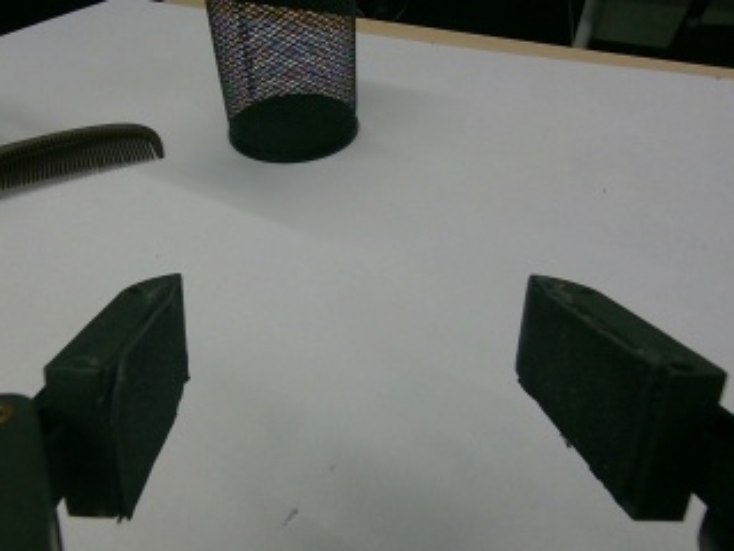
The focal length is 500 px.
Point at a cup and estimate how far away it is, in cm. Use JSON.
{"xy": [283, 40], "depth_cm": 24.7}
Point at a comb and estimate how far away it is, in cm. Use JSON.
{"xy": [60, 154], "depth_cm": 30.7}
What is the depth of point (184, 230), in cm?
25.4
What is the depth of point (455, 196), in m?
0.260
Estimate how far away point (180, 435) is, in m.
0.171
